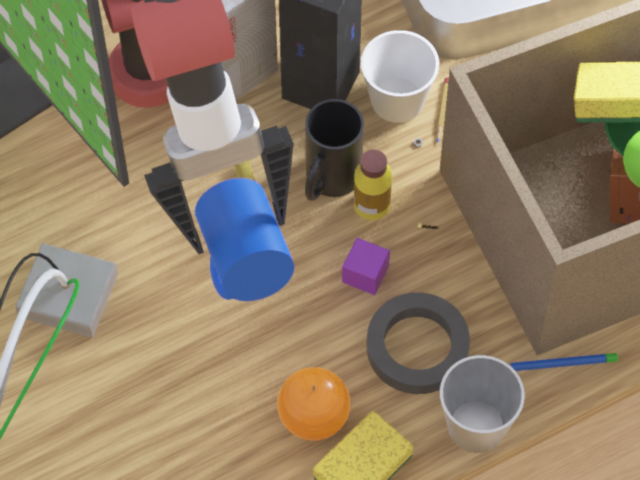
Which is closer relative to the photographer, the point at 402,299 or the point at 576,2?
the point at 402,299

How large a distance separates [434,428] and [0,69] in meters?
0.687

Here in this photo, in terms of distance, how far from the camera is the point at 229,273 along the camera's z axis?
1967 millimetres

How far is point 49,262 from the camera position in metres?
2.233

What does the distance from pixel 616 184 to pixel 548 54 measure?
0.552ft

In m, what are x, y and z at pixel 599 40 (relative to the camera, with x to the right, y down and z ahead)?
(0.309, -0.221, 2.234)

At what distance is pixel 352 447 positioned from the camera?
2175mm

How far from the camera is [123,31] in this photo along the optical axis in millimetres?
2310

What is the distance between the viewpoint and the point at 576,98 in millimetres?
2187

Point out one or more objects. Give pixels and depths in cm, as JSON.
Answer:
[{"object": "mug", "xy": [243, 241], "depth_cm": 196.6}, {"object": "sponge", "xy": [366, 453], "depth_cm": 217.2}]

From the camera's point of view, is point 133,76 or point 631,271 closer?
point 631,271

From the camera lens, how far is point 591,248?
2.072m

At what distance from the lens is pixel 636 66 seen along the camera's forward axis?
7.250 ft

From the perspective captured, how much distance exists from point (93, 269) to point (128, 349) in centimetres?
9.9

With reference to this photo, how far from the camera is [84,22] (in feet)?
6.493

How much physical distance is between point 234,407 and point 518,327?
0.332 metres

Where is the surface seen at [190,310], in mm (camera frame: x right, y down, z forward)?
(-146, 80, 2284)
